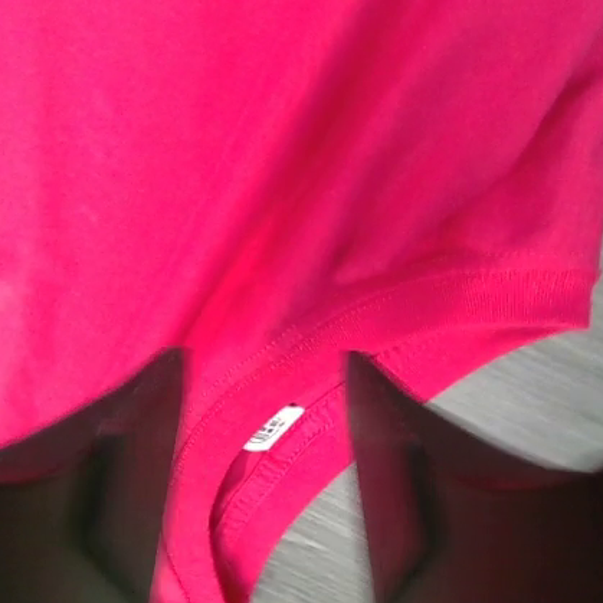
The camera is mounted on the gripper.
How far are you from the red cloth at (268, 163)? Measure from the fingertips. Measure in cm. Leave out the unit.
6.4

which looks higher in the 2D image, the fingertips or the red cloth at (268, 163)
the red cloth at (268, 163)

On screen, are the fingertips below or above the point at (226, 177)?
below

